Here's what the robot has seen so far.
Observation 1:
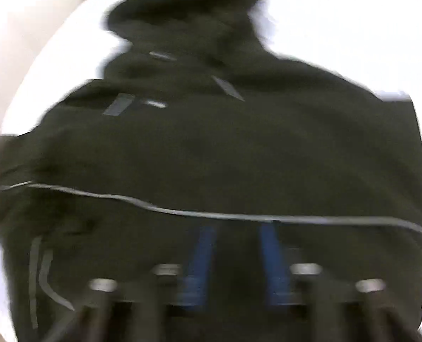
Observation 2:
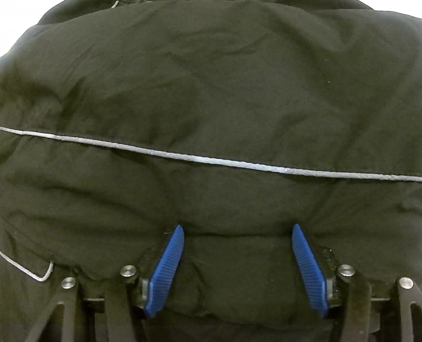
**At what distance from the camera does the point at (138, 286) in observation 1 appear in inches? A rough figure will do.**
approximately 3 inches

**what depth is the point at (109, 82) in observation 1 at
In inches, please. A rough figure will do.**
approximately 10 inches

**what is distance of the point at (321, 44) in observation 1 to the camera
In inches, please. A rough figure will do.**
approximately 9 inches

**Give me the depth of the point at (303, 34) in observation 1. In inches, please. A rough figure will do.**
approximately 10 inches

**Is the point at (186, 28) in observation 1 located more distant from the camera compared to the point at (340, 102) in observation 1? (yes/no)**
yes

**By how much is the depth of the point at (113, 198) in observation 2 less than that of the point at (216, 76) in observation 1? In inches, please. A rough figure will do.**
4 inches

